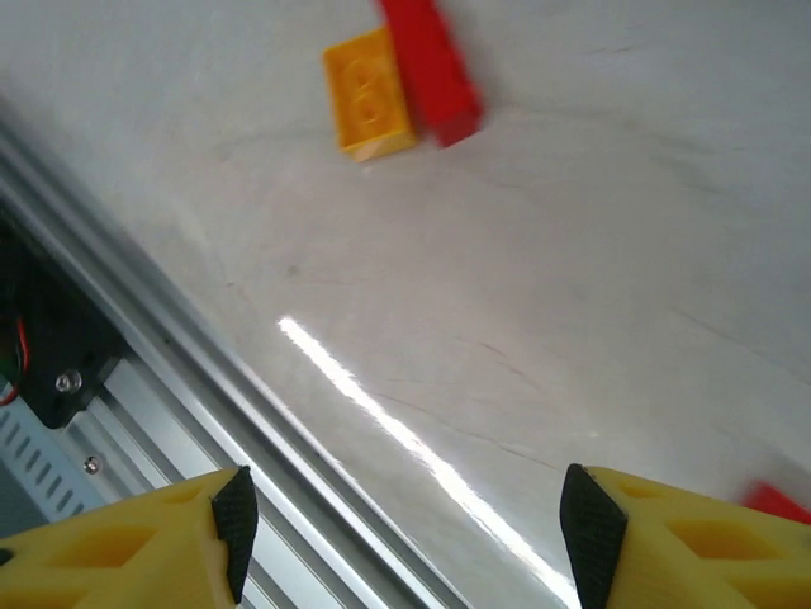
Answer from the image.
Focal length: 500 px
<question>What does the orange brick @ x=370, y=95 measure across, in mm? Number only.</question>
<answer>32</answer>
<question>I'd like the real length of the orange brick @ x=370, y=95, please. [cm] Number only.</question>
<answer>5.0</answer>
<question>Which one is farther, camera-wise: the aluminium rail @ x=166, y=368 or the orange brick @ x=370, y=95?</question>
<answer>aluminium rail</answer>
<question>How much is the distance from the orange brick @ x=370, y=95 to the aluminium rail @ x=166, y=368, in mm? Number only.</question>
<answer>180</answer>
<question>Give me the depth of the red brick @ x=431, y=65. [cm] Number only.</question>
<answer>19.7</answer>
